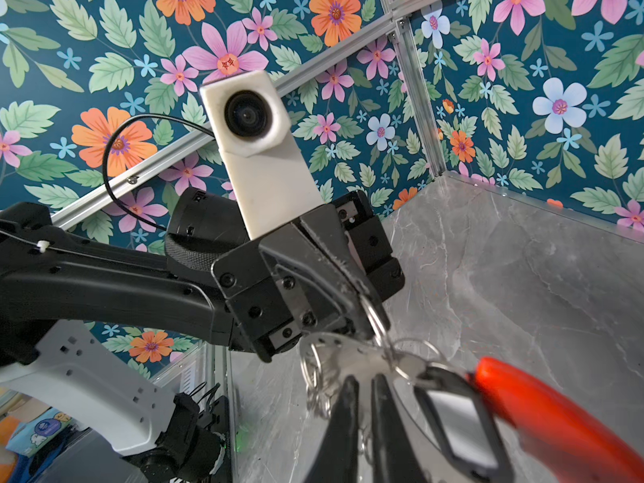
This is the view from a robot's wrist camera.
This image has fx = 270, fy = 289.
(1) Of point (629, 51) and the black-framed tag @ (455, 417), which one is farther from the camera?
Solution: Point (629, 51)
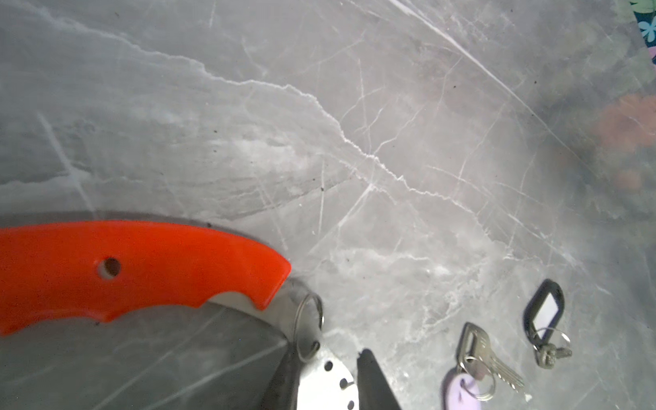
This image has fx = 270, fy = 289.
(2) Of point (86, 170) and point (640, 320), which one is farther from the camera?
Solution: Point (640, 320)
